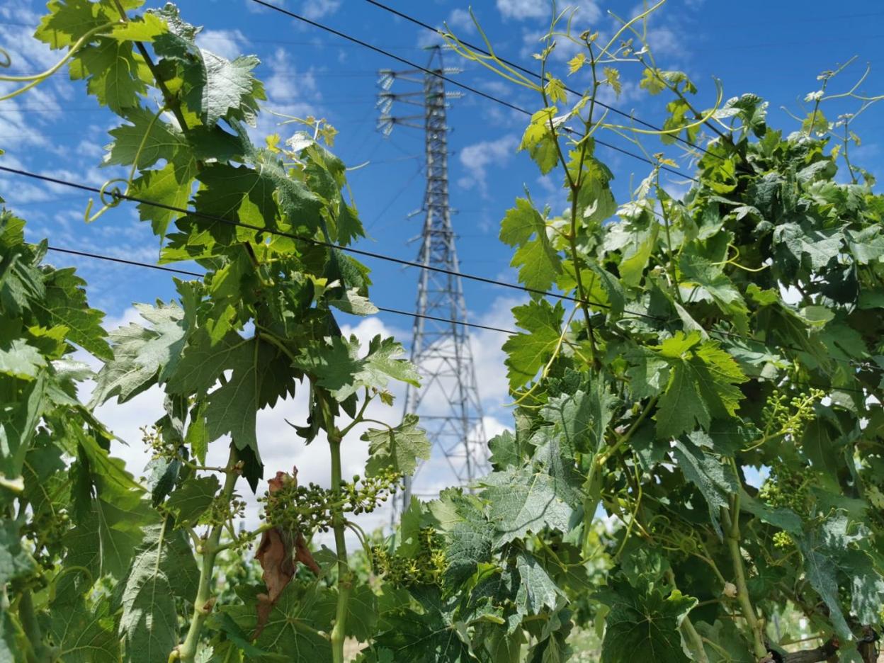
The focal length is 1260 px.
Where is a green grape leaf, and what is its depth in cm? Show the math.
Position in the image: (353, 367)
Edge pixels: (292, 363), (414, 367)
Size in the image = sqrt((414 - 292)^2 + (367 - 363)^2) = 122 px
Real size: about 11.5 cm
Distance from the camera = focal length * real size / size in the image = 1260 * 11.5 / 122 = 118.8 cm
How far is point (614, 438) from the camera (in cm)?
142.8
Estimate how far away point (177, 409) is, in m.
1.27
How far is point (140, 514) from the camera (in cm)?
105.2
